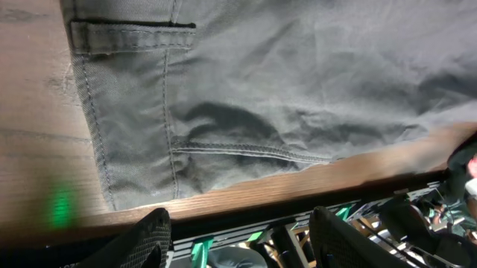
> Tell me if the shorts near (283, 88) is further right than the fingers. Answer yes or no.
Yes.
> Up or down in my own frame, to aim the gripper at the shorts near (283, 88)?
Up.
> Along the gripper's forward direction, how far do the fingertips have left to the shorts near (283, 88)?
Roughly 8.3 centimetres.
